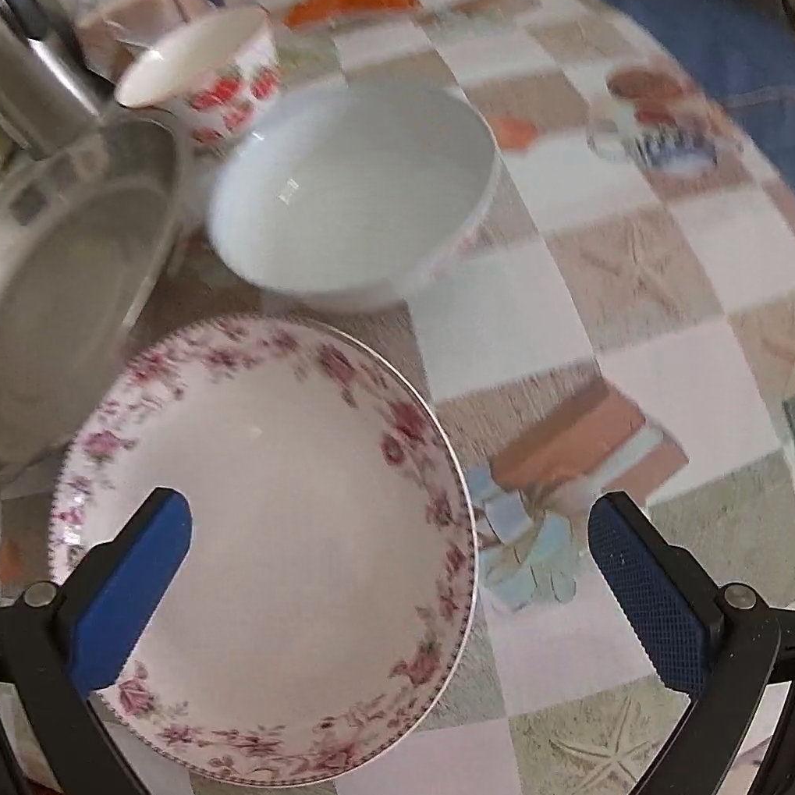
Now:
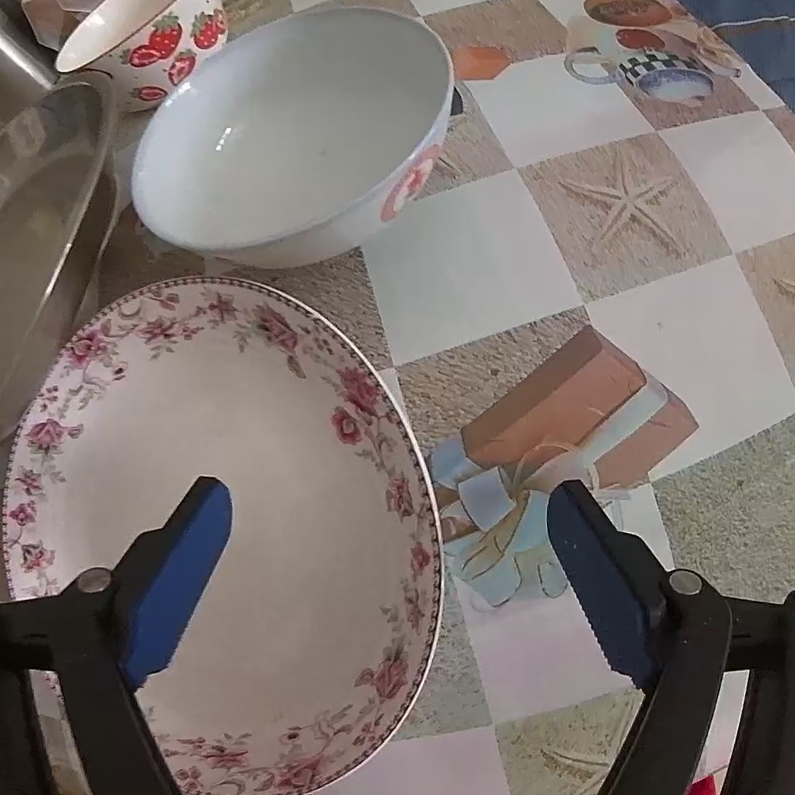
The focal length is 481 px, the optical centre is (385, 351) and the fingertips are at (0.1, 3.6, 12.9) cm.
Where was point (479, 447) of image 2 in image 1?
[504, 473]
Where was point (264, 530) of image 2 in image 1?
[309, 537]
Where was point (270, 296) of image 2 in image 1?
[332, 336]
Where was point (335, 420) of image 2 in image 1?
[383, 444]
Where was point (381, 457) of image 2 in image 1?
[423, 476]
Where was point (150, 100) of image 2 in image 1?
[205, 141]
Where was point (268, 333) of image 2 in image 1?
[327, 367]
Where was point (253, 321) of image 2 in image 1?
[313, 356]
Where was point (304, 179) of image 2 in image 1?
[362, 236]
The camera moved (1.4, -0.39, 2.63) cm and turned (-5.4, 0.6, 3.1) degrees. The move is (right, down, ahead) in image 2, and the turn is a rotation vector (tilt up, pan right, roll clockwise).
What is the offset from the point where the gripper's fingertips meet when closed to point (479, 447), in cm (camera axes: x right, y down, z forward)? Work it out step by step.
Same point in image 1: (504, 473)
Lens distortion: too large to triangulate
Depth ~ 14.4 cm
Right of the camera = (x - centre x) * depth / focal length = (479 - 385) * 14.4 / 481 = 2.8 cm
Down from the camera = (y - centre y) * depth / focal length = (447 - 351) * 14.4 / 481 = 2.9 cm
Offset = (right, down, depth) - fingertips = (2.8, 2.9, 14.4) - (0.1, 3.6, 12.9) = (2.7, -0.7, 1.5) cm
Between the fingers? no
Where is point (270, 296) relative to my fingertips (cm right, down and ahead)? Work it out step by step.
Same point in image 1: (332, 336)
Lens distortion: small
With the camera's turn undone = (332, 336) rotated by (5.4, -0.6, -3.1) degrees = (325, 293)
Shift in x = 325 - 270 = 55 px
Pixels from centre = 325 - 385 = -60 px
Depth = (focal length * move right - pixels from centre * move ahead) / shift = (481 * 1.4 - (-60) * 2.63) / 55 = (673.4 - (-157.8)) / 55 = 831.2 / 55 = 15.1 cm
Right of the camera = (x - centre x) * depth / focal length = (270 - 385) * 15.1 / 481 = -3.6 cm
Down from the camera = (y - centre y) * depth / focal length = (296 - 351) * 15.1 / 481 = -1.7 cm
Offset = (right, down, depth) - fingertips = (-3.6, -1.7, 15.1) - (0.1, 3.6, 12.9) = (-3.7, -5.3, 2.2) cm
Between the fingers? no
